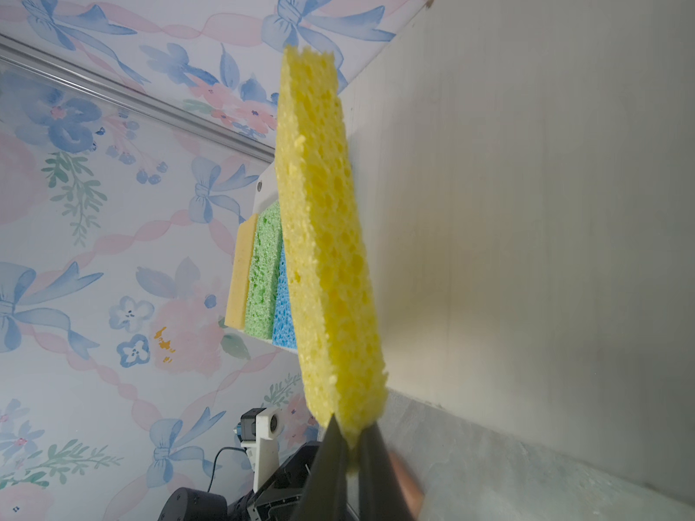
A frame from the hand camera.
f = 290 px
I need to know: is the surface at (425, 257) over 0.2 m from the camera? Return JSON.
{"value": false}
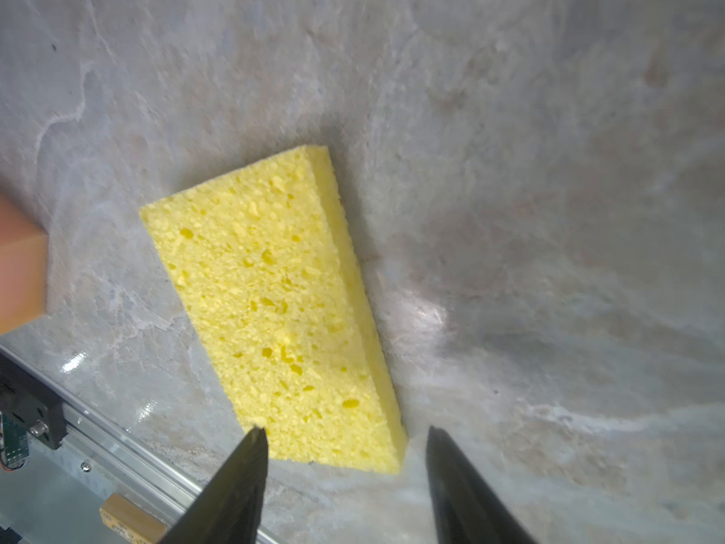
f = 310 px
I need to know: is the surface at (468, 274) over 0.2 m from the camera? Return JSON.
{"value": false}
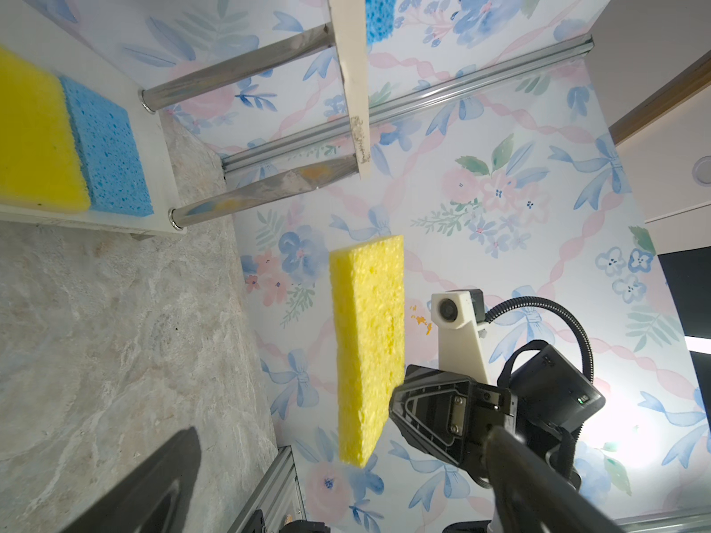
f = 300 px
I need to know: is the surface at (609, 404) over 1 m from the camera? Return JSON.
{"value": false}
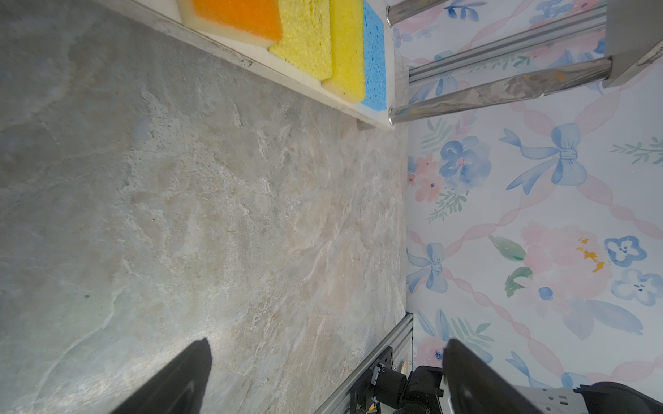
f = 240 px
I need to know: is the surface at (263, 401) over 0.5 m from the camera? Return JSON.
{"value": false}
